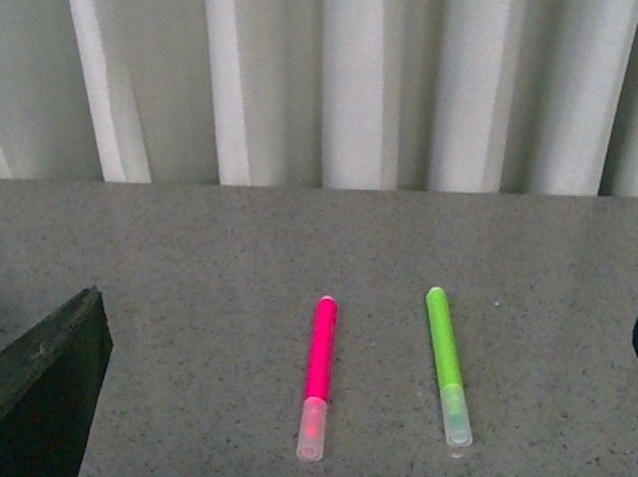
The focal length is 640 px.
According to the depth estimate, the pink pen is 43 centimetres from the camera.
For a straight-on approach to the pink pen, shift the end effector 0 centimetres left and 26 centimetres down.
